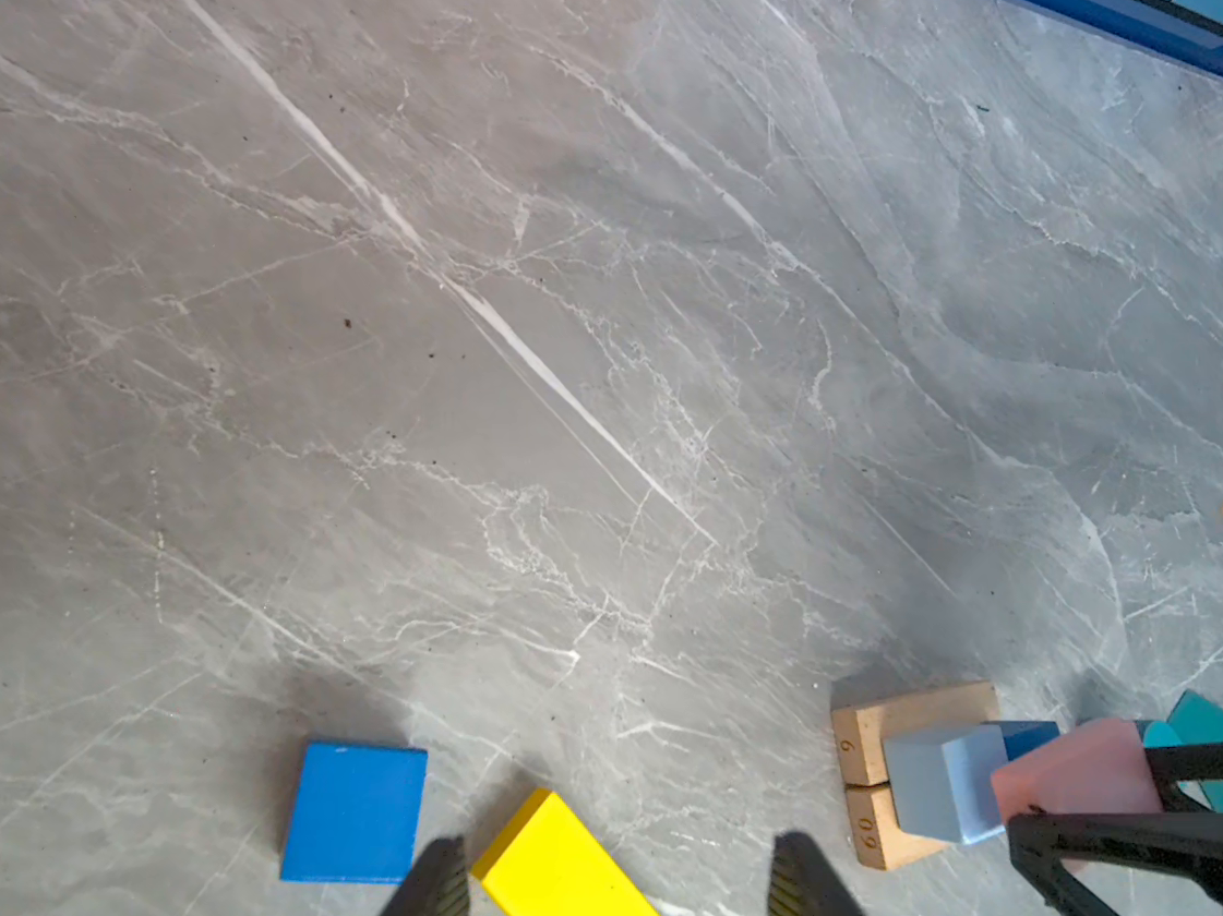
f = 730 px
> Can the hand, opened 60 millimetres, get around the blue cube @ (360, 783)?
Yep.
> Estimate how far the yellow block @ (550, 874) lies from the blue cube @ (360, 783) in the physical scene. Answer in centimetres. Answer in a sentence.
The blue cube @ (360, 783) and the yellow block @ (550, 874) sit about 6.3 centimetres from each other.
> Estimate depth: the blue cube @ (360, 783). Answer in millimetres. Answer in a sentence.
In this image, the depth of the blue cube @ (360, 783) is roughly 184 millimetres.
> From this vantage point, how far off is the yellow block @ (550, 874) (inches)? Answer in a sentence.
Seen from the camera, the yellow block @ (550, 874) lies at a depth of 8.3 inches.
